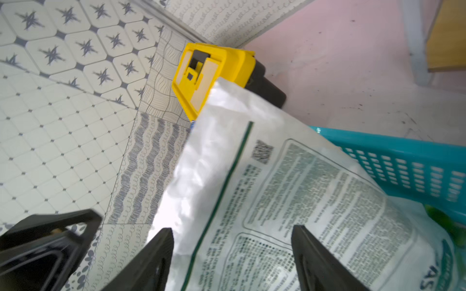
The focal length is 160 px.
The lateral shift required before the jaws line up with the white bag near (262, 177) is 1 inch to the right.
